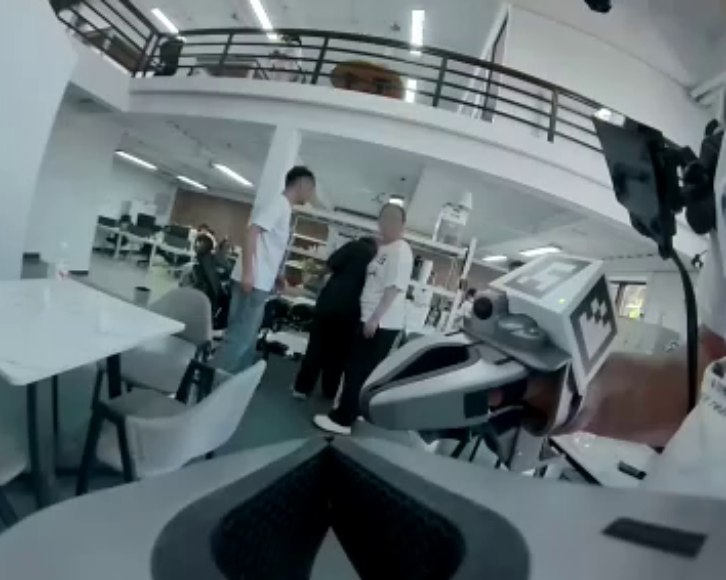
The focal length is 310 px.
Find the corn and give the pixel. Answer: corn not found
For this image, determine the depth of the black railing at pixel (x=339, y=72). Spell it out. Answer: three hundred thirty-four centimetres
